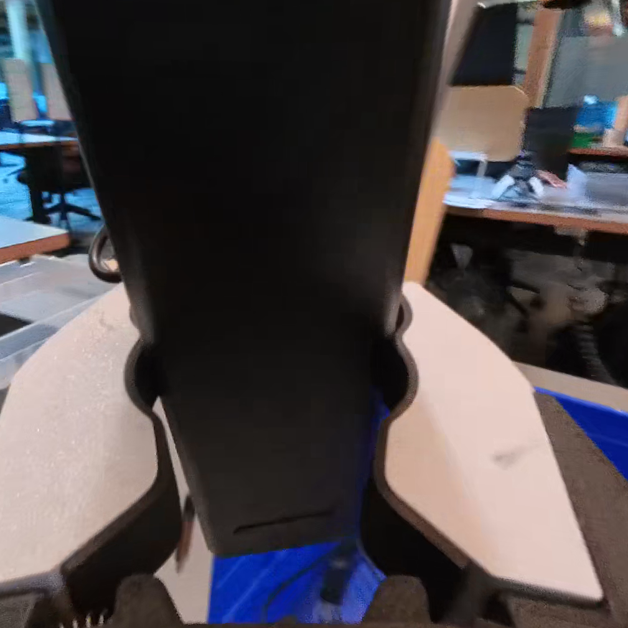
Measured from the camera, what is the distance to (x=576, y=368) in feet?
7.024

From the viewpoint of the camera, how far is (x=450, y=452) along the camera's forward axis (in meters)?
0.080

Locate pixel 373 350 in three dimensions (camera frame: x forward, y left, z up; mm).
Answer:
(103, -11, -7)

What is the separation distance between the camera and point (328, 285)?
3.50 inches

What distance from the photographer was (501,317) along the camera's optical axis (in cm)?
267.7

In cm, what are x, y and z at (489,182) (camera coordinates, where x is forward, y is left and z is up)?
(201.8, -66.4, 51.2)

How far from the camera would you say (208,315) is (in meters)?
0.088

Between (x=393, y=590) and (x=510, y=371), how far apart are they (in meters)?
0.052

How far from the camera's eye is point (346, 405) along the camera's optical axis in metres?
0.112

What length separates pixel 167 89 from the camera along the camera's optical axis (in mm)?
63

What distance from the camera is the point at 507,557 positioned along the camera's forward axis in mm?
66

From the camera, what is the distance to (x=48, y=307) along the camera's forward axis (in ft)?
2.379

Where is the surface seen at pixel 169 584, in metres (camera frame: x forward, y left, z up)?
(0.352, 0.106, -0.194)
